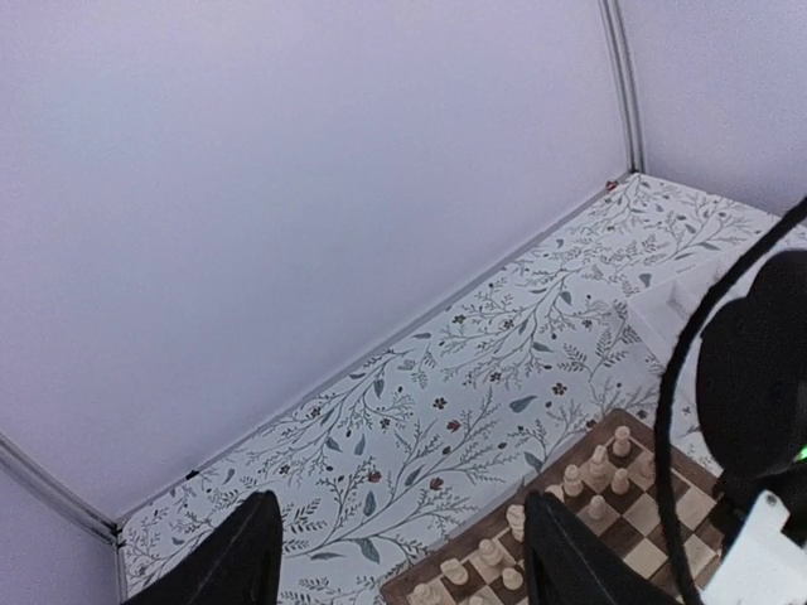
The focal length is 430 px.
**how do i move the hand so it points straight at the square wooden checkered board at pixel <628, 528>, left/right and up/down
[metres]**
0.188 to the right, then 0.210 down

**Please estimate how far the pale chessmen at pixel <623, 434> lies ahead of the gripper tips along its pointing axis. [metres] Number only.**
0.187

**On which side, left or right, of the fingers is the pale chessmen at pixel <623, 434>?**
right

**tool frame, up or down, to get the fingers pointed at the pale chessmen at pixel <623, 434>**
down

